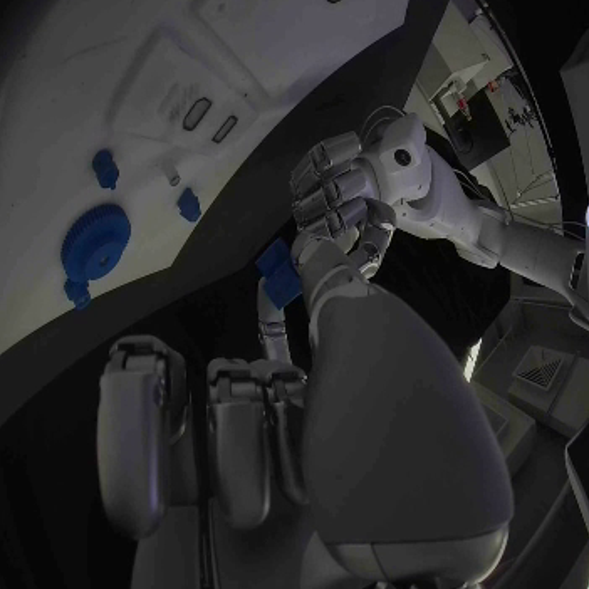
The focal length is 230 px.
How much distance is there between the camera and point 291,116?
9.27 inches

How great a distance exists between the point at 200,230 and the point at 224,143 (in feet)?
0.503

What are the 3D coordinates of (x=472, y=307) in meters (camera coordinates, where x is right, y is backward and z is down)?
(1.113, -1.151, 0.034)

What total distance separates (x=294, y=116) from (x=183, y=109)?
153 mm

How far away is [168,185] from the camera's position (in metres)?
0.185

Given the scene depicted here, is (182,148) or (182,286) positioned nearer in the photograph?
(182,148)

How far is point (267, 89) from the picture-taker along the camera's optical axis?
0.537ft

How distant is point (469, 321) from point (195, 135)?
60.75 inches

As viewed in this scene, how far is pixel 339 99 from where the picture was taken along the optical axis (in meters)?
0.265

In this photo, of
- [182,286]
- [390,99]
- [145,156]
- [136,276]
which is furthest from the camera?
[182,286]

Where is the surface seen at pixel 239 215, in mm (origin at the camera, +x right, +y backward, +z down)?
(-97, -387, -110)

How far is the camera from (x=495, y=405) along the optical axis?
6.148 feet

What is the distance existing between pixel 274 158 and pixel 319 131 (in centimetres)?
8.1

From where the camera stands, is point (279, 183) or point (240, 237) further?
point (240, 237)

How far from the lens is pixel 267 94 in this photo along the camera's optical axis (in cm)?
17.5

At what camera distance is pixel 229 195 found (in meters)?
0.299

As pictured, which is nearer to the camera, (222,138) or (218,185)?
(222,138)

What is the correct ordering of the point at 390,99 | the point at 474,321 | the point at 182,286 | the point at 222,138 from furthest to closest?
the point at 474,321
the point at 182,286
the point at 390,99
the point at 222,138

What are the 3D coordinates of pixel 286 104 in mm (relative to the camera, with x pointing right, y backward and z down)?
(-12, -208, -157)

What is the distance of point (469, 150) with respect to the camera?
122.5cm

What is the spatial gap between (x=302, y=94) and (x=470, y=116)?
5.338 feet

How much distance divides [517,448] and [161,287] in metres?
2.994

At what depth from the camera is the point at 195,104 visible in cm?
12.7
